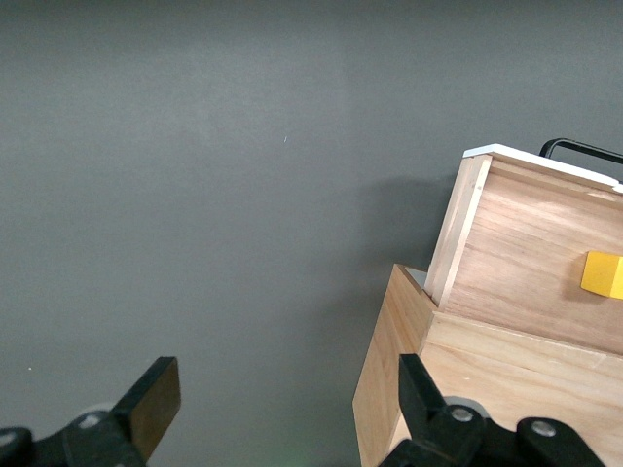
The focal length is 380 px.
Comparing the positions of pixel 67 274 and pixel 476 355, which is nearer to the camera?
pixel 476 355

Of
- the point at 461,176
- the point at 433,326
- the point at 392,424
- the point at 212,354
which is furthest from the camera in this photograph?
the point at 212,354

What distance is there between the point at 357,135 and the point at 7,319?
65.1cm

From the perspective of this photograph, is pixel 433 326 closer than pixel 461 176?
Yes

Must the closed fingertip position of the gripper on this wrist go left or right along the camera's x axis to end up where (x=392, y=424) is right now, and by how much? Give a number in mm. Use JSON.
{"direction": "right", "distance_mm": 99}

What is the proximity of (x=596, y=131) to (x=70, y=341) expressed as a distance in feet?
2.954

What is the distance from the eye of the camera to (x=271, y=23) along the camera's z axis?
1.746ft

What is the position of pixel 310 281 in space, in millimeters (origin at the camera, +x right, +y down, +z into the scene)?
(-7, 71, 608)

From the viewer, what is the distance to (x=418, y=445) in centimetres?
8.7

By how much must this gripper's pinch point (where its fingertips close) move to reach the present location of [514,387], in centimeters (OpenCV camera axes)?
(22.6, 10.0, 23.9)

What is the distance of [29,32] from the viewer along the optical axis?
0.537 metres

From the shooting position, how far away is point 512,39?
1.746 feet

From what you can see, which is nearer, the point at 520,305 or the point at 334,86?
the point at 520,305

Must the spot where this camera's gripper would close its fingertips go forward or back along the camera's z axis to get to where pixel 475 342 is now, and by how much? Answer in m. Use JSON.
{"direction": "forward", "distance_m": 0.229}

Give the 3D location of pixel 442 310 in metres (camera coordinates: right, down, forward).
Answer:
(0.142, 0.081, 0.417)

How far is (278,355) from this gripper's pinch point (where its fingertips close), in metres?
0.492

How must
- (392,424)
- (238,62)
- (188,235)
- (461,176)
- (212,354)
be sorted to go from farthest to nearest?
(212,354)
(188,235)
(238,62)
(461,176)
(392,424)

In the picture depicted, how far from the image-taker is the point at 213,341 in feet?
2.069

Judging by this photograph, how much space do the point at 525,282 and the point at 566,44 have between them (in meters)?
0.347

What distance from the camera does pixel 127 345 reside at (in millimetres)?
634

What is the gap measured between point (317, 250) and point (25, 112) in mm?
485

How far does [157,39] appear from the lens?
53.7 cm

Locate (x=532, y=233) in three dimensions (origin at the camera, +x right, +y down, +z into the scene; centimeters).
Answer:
(27.8, -0.5, 47.6)

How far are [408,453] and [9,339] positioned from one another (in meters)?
0.779

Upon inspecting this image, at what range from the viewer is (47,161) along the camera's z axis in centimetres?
57.4

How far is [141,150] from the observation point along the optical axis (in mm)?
569

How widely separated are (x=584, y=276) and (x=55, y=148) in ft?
2.527
